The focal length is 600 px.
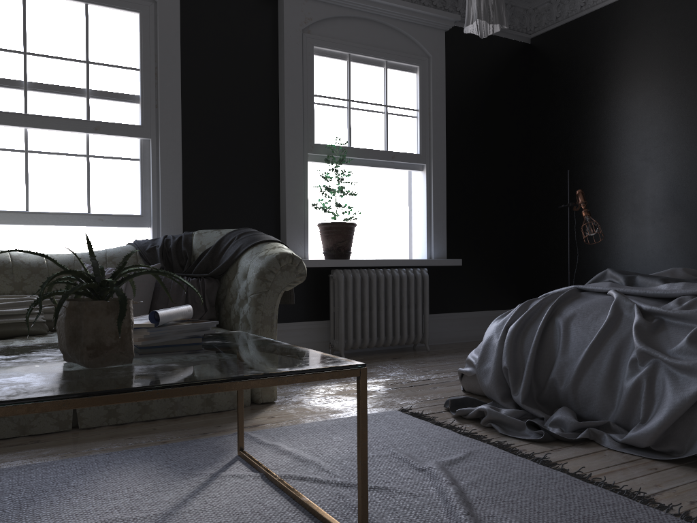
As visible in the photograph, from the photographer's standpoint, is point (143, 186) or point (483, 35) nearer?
point (483, 35)

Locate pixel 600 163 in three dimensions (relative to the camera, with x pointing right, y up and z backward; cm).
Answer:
(265, 115, -634)

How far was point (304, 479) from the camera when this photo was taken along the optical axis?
238cm

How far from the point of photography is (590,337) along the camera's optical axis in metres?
3.18

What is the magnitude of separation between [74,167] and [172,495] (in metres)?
3.31

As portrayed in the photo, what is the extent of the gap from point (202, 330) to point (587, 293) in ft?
7.87

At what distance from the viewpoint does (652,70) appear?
5817mm

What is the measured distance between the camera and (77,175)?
471cm

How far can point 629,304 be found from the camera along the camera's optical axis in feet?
10.2

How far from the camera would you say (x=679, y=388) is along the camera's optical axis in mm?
2630

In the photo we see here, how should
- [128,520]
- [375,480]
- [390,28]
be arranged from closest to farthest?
1. [128,520]
2. [375,480]
3. [390,28]

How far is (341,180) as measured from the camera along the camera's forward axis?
5486 millimetres

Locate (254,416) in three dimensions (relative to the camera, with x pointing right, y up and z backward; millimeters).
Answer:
(-533, -814, -3439)

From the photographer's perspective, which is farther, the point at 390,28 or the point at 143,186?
the point at 390,28

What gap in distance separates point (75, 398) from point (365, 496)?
0.86 meters

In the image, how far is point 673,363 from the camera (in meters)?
2.66

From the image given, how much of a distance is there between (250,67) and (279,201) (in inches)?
48.2

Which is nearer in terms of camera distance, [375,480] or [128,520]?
[128,520]

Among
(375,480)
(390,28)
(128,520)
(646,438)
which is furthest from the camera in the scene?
(390,28)

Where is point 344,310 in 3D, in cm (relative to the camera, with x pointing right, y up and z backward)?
(-3, -34, -561)

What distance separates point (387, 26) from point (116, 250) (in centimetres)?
354

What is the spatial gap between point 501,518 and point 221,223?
3.90 metres

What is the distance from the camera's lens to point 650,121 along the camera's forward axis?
5.84m
